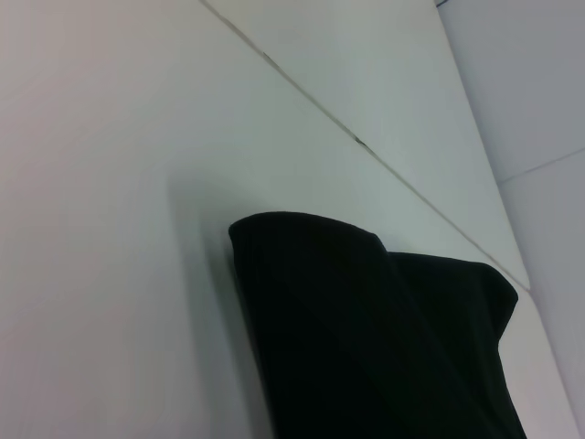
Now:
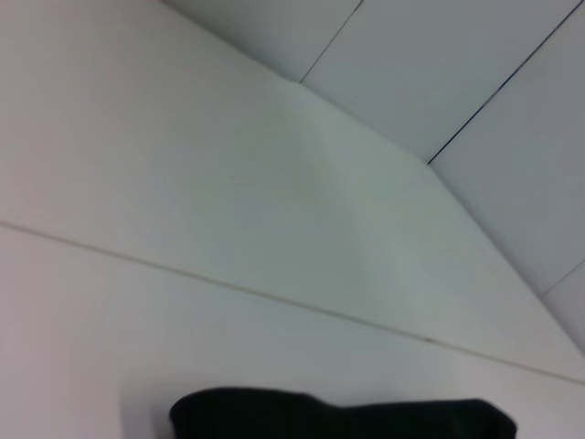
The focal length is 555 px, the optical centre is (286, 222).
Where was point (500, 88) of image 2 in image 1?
out of view
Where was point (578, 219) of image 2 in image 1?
[575, 110]
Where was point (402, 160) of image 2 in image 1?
out of view
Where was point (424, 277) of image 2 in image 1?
[382, 86]
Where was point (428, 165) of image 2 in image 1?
[436, 7]
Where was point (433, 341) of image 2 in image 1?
[362, 147]
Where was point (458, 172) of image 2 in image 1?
[467, 21]
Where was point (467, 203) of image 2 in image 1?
[462, 60]
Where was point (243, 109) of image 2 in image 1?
out of view
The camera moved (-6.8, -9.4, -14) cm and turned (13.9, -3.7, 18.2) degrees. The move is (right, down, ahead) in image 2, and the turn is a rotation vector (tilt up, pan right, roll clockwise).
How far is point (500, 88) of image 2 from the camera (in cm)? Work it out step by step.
Same point in image 1: out of view, so can't triangulate
Estimated depth ≈ 112.9 cm
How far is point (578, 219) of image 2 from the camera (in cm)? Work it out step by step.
Same point in image 1: (575, 110)
Lens distortion: small
Without the rotation = (575, 110) rotated by (-13.9, 3.7, -18.2) degrees = (581, 153)
Parallax in y = 153 − 219 = -66 px
Pixels from centre = 153 − 222 = -69 px
Depth = (focal length × move down − pixels from centre × move ahead) / parallax = (555 × (-9.4) − (-69) × (-14)) / (-66) = (-5217 − 966) / (-66) = -6183 / (-66) = 93.7 cm
